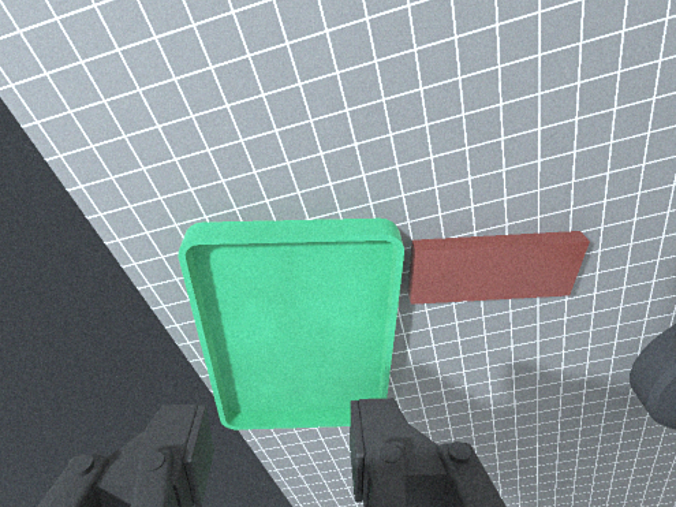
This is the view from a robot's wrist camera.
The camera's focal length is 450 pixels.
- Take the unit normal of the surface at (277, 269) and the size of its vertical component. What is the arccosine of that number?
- 0°
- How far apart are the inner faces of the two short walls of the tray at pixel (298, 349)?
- 12.8cm
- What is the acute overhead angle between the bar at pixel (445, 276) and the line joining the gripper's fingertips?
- 3°
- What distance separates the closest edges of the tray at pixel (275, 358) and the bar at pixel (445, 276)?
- 0.6cm
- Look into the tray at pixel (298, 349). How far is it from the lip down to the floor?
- 0.9cm
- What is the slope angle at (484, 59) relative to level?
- 0°
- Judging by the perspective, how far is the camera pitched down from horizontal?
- 53°
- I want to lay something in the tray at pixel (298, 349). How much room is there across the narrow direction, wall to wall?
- 8.7cm
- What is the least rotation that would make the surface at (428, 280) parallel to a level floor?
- 0°
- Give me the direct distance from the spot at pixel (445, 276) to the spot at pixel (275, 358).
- 9.9cm
